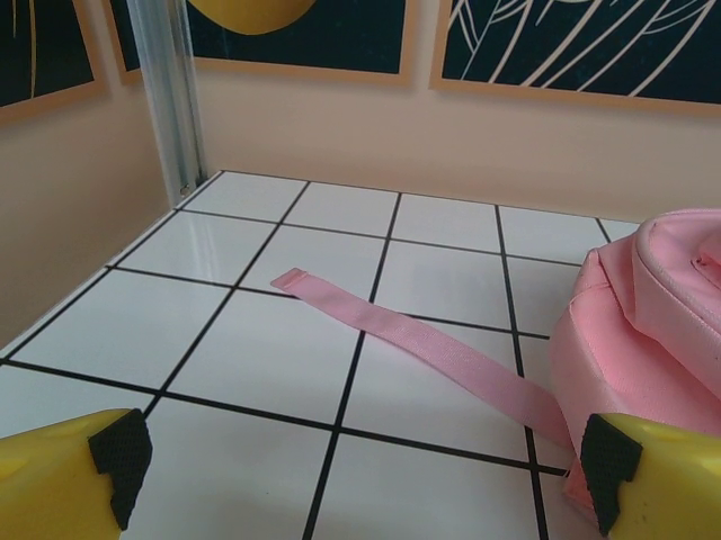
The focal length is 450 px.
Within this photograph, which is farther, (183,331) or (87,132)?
(87,132)

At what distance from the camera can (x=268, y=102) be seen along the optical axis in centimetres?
46.8

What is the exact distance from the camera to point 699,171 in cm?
42.8

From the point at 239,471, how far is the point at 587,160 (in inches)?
16.62

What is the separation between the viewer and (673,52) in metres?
0.386

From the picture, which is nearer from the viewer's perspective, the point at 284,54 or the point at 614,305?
the point at 614,305

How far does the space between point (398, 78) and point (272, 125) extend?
0.143 metres

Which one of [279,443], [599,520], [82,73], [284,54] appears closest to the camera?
[599,520]

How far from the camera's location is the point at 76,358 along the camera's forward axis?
0.856 feet

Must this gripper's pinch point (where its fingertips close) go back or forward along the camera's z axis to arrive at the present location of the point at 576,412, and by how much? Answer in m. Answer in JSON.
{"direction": "forward", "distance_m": 0.081}

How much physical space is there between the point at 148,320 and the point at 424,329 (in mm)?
182

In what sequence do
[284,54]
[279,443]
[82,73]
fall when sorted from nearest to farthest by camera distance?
[279,443], [82,73], [284,54]

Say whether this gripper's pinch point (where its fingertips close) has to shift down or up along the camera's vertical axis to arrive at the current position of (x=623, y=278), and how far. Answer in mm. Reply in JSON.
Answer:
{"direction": "up", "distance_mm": 32}

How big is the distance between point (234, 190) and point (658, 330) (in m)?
0.393

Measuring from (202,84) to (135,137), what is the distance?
9.2 centimetres

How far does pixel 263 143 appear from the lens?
1.611ft

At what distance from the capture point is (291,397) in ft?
0.807

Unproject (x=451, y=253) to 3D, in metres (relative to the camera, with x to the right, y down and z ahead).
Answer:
(0.079, -0.016, 0.378)

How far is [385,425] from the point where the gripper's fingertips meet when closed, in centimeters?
14.8

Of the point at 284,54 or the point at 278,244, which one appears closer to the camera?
the point at 278,244

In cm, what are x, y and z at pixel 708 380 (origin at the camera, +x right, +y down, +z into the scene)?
(11.9, 3.7, 15.0)

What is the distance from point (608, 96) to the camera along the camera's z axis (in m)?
0.411

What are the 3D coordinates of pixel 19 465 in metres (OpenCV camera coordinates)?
(-0.054, 0.031, 0.070)

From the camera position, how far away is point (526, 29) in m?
0.398

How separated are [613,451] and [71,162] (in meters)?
0.415

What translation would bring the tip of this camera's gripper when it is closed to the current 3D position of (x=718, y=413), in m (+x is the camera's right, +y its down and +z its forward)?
(0.122, 0.014, 0.057)

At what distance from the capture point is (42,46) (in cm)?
32.6
